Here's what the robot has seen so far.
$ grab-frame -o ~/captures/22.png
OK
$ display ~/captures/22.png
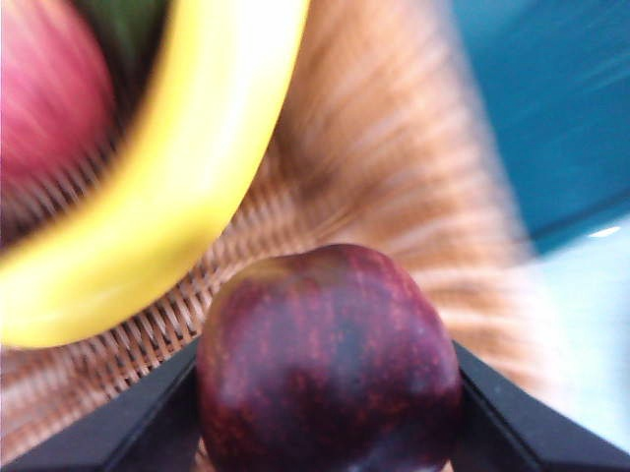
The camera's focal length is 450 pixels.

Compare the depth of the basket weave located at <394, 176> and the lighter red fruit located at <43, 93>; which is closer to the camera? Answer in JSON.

{"value": "lighter red fruit"}

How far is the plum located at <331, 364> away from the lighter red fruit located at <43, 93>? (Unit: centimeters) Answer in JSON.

{"value_cm": 12.3}

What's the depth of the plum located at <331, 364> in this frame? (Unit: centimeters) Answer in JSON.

{"value_cm": 8.3}

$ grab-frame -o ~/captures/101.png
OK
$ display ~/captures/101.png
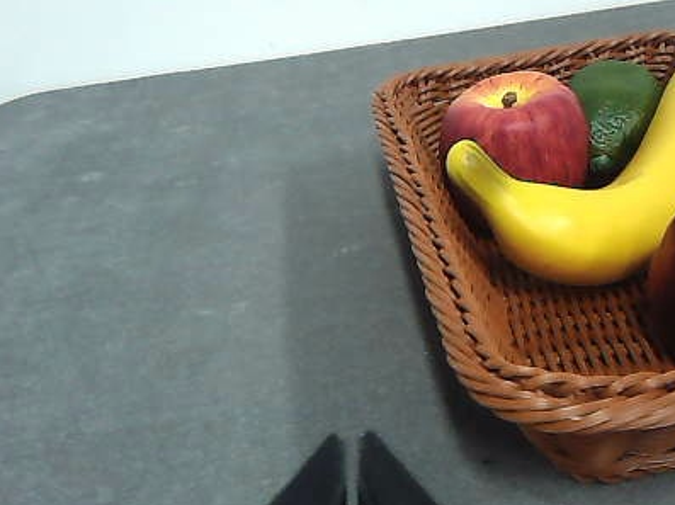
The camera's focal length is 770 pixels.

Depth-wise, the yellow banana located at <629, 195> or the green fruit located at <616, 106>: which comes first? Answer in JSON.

{"value": "yellow banana"}

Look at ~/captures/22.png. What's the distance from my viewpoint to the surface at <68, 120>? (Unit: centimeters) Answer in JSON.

{"value_cm": 14.9}

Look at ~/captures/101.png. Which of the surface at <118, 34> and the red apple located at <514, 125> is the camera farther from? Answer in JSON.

{"value": "surface at <118, 34>"}

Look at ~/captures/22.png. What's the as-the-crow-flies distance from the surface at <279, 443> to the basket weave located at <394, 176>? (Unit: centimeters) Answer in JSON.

{"value_cm": 11.6}

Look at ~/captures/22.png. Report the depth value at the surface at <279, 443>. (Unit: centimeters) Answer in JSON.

{"value_cm": 8.2}

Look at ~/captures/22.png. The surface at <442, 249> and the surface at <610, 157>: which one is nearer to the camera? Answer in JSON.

{"value": "surface at <442, 249>"}

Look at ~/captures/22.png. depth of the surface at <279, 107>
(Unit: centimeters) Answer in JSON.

{"value_cm": 16.5}

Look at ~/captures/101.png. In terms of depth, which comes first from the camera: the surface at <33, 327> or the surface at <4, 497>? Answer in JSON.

{"value": "surface at <4, 497>"}

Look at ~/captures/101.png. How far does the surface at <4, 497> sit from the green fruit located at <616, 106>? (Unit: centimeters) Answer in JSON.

{"value_cm": 32.0}

